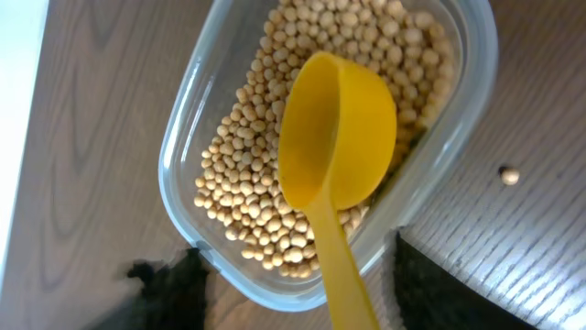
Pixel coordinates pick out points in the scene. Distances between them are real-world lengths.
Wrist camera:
Could you work out the distance between the spot at [222, 313] and the spot at [92, 81]? Round it.
approximately 26 centimetres

Could you work out the distance between the spot at [113, 181] and the spot at [161, 290]? Round it.
approximately 27 centimetres

Could you work out the distance between the spot at [300, 139] and the spot at [240, 152]? Round it.
approximately 5 centimetres

Report the depth value at the spot at [240, 152]. Round it.
approximately 17 centimetres

